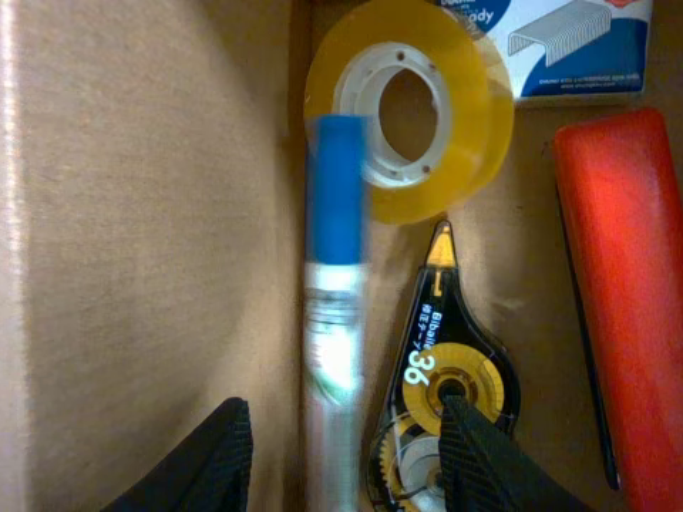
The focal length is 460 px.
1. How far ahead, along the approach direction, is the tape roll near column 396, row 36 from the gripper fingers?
Approximately 0.057 m.
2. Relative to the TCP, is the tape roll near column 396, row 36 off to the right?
yes
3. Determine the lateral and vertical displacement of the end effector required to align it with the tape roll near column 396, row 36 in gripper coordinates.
Right by 0.012 m, up by 0.071 m.
